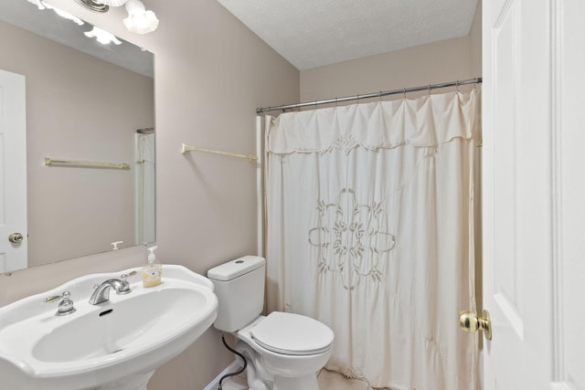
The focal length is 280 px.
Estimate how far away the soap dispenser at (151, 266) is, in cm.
127.2
